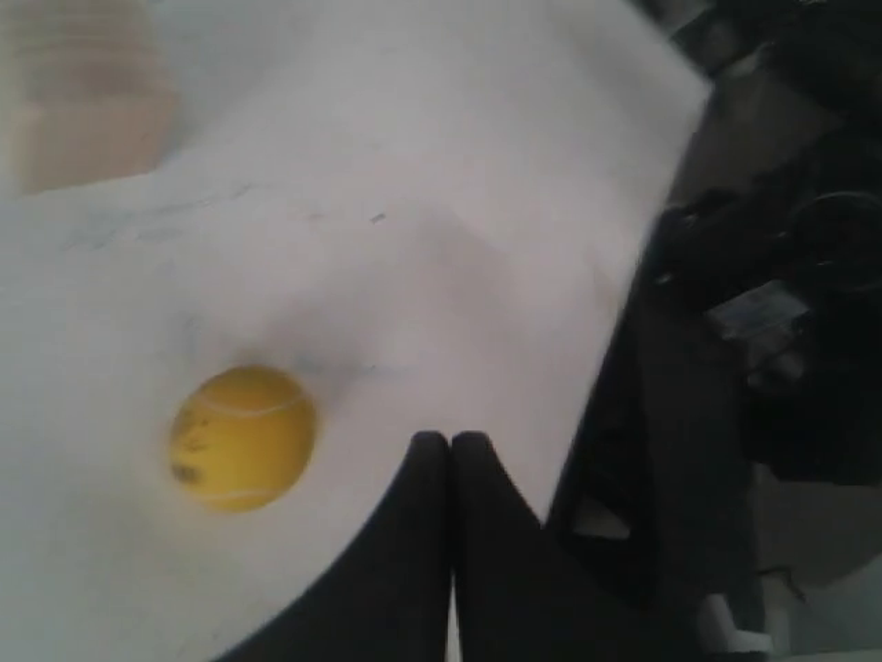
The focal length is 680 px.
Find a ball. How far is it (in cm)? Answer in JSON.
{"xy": [240, 437], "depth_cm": 26.7}
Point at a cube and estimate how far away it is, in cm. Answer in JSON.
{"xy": [83, 111], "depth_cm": 28.9}
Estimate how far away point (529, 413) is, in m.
0.413
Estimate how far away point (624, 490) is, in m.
0.476
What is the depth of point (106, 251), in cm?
31.9
